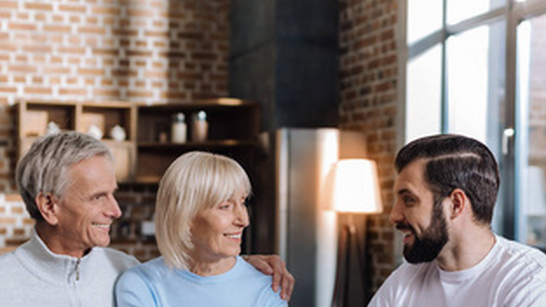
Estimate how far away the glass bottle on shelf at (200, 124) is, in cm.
714.1
